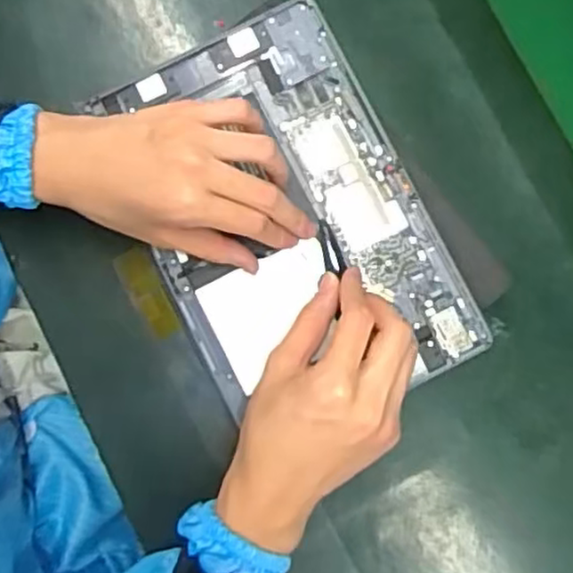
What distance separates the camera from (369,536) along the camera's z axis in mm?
475

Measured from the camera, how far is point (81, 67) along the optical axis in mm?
489

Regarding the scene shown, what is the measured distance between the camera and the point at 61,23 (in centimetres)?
49.4

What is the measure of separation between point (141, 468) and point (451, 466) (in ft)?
0.674

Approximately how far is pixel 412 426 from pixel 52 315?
25.8 centimetres

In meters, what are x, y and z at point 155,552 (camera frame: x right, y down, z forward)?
(-0.085, 0.170, 0.469)

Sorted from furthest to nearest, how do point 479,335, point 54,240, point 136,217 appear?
point 54,240 → point 479,335 → point 136,217

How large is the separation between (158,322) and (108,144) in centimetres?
14.0

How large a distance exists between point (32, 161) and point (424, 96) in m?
0.268

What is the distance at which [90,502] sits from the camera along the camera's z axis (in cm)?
52.6

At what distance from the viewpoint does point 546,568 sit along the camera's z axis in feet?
1.570

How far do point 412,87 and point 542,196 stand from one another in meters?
0.119

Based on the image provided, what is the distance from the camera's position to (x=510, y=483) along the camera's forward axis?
18.80 inches

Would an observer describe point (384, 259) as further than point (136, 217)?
Yes

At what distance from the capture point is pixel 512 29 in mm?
492

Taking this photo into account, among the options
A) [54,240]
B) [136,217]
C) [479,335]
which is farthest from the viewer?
[54,240]

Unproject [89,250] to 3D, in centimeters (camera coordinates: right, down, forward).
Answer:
(-13.7, -2.7, 48.2)

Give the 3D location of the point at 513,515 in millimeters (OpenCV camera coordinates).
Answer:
(151, 149, 477)

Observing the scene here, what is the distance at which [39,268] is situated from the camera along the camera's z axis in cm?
48.2

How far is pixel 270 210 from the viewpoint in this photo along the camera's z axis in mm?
396

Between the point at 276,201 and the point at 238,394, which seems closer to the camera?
the point at 276,201

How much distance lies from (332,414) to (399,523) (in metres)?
0.146
